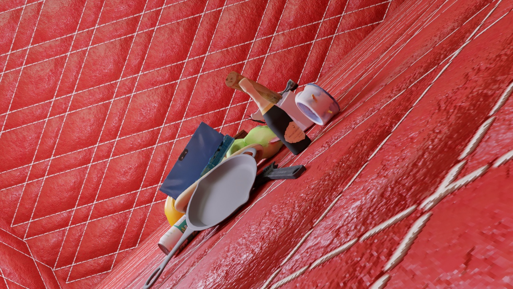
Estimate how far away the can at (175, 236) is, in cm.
88.3
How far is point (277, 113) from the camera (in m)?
0.716
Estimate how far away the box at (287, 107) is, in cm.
91.4
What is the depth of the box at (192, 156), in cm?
99.1
